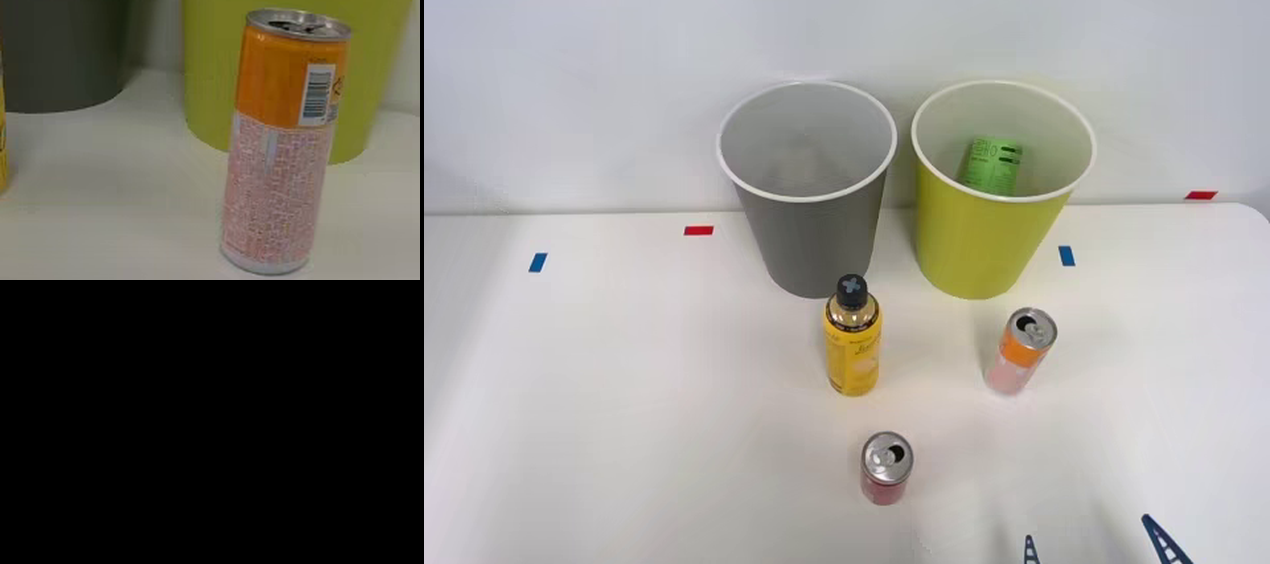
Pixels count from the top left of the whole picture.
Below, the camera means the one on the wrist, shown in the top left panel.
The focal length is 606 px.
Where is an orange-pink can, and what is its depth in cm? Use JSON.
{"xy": [282, 143], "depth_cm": 29.1}
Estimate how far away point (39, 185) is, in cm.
38.1
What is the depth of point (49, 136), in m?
0.444
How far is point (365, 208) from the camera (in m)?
0.419
